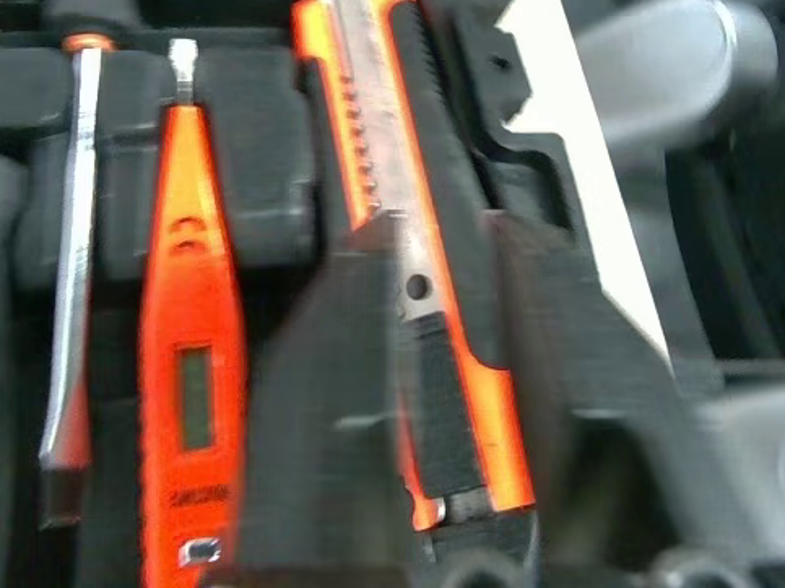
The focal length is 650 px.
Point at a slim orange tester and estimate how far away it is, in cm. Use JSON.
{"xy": [186, 343], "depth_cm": 11.2}
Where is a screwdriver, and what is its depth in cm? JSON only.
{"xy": [73, 278], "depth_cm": 11.6}
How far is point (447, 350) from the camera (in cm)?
10.6
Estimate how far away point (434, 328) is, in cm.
10.8
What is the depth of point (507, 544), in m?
0.095
